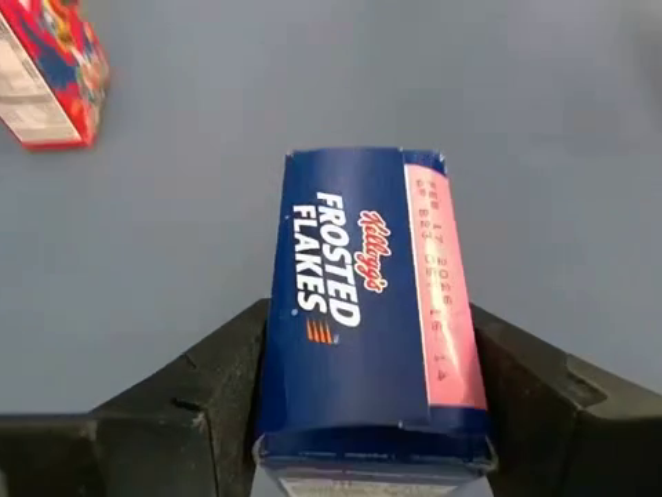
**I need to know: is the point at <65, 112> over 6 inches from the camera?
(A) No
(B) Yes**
(B) Yes

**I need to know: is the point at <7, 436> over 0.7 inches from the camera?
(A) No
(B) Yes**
(B) Yes

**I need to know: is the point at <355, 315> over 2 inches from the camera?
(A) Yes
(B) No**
(A) Yes

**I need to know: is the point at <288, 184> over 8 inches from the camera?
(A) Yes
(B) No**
(B) No

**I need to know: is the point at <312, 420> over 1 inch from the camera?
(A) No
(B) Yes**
(B) Yes

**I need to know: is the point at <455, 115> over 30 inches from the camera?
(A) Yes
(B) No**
(B) No

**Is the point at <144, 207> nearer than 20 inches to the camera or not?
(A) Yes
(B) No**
(A) Yes

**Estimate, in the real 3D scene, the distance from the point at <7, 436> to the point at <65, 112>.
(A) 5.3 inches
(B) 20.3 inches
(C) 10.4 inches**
(C) 10.4 inches

